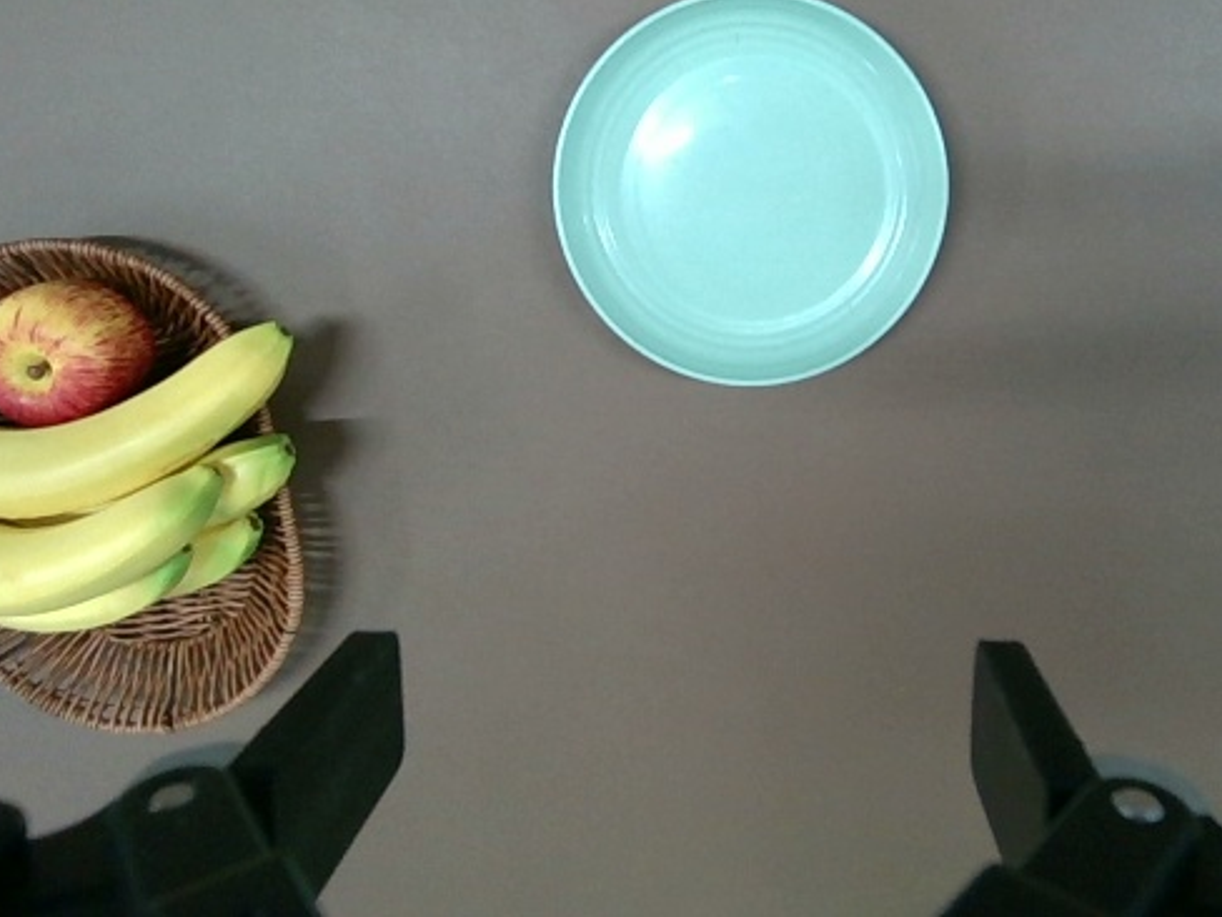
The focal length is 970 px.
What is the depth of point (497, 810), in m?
0.587
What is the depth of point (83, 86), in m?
0.503
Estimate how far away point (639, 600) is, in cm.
55.7
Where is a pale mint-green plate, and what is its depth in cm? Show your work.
Location: (752, 171)
Endpoints: (554, 186), (947, 186)
Apparent span = 947 - 554 = 393 px
Physical span ≈ 19.9 cm
Distance = focal length * physical span / apparent span = 970 * 19.9 / 393 = 49.1 cm
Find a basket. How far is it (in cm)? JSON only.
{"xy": [179, 665], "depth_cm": 55.4}
